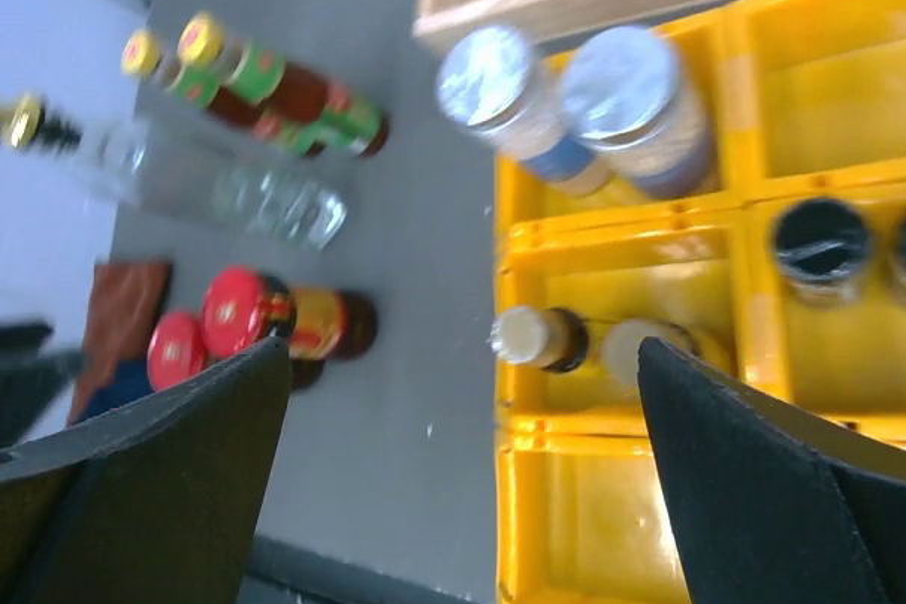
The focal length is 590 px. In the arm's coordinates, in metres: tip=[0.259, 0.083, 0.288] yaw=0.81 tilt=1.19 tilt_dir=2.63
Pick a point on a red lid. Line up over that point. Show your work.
Red lid: at (177, 355)
Going straight down, the gripper lands at: (615, 378)
Gap right in the image ≈ -0.344 m
Gap up in the image ≈ 0.028 m
Image right, in the arm's axes = (cos(yaw), sin(yaw)) = (cos(0.81), sin(0.81)) = (0.689, 0.724)
Image up, in the arm's axes = (-sin(yaw), cos(yaw)) = (-0.724, 0.689)
Move = gap right × image right + gap up × image up = -0.344 × (0.689, 0.724) + 0.028 × (-0.724, 0.689) = (-0.257, -0.230) m
Goal = tip + move = (0.259, 0.083) + (-0.257, -0.230) = (0.002, -0.147) m
Distance to move = √((-0.257)² + (-0.230)²) = 0.345 m
Lined up already (within 0.02 m)? 0.345 ≥ 0.02, so no
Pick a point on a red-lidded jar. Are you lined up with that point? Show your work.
Red-lidded jar: at (250, 305)
Going straight down, the gripper lands at: (615, 378)
Gap right in the image ≈ -0.265 m
Gap up in the image ≈ 0.059 m
Image right, in the arm's axes = (cos(yaw), sin(yaw)) = (cos(0.81), sin(0.81)) = (0.689, 0.724)
Image up, in the arm's axes = (-sin(yaw), cos(yaw)) = (-0.724, 0.689)
Move = gap right × image right + gap up × image up = -0.265 × (0.689, 0.724) + 0.059 × (-0.724, 0.689) = (-0.225, -0.151) m
Goal = tip + move = (0.259, 0.083) + (-0.225, -0.151) = (0.034, -0.068) m
Distance to move = √((-0.225)² + (-0.151)²) = 0.271 m
Lined up (within 0.02 m)? 0.271 ≥ 0.02, so no
